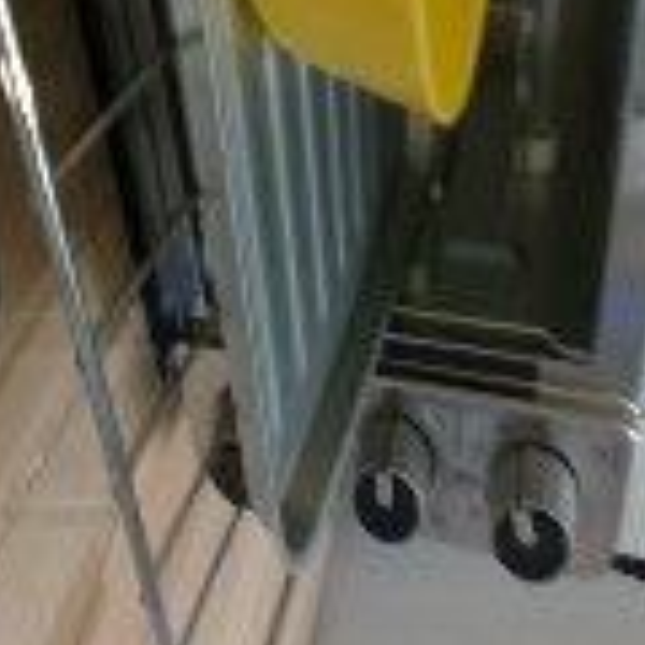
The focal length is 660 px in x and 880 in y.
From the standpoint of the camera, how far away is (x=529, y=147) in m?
0.336

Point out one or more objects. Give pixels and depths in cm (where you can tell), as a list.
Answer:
- oven (524,303): 28.6 cm
- yellow dish (378,40)
- baking sheet (309,276): 22.0 cm

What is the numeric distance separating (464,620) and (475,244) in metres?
0.480

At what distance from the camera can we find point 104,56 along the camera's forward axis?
24.9cm

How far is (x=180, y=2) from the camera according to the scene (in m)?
0.129

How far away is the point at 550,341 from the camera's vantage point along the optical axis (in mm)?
273

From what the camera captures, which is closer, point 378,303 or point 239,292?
point 239,292

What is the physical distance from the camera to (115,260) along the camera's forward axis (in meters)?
0.283

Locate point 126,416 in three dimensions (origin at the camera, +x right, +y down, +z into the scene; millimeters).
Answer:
(-89, 32, 303)

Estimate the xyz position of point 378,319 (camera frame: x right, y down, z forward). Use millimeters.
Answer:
(23, -1, 274)

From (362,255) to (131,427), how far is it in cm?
12.3

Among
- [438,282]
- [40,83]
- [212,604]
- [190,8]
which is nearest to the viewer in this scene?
[190,8]

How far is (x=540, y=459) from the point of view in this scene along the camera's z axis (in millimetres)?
272

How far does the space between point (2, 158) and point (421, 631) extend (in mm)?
593

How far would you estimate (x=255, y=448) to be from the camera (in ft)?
0.566

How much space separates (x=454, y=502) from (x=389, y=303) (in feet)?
0.253

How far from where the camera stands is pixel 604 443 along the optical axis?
269 millimetres

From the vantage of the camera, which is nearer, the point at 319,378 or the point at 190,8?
the point at 190,8
